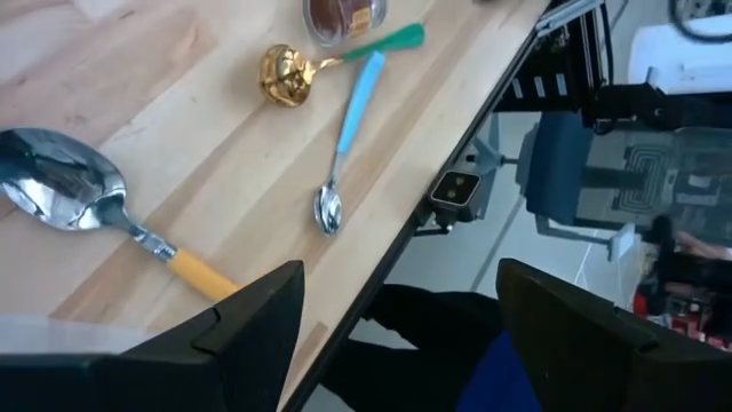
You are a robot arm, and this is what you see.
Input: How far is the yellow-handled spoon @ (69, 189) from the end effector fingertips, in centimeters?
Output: around 17.0 cm
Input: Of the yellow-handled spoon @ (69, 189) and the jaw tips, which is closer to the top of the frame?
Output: the yellow-handled spoon @ (69, 189)
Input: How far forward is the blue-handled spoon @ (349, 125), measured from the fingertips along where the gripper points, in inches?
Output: around 8.4 in
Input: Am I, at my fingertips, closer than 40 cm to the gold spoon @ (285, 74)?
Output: yep
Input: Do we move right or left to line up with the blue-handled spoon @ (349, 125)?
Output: left
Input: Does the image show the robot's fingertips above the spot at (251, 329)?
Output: yep
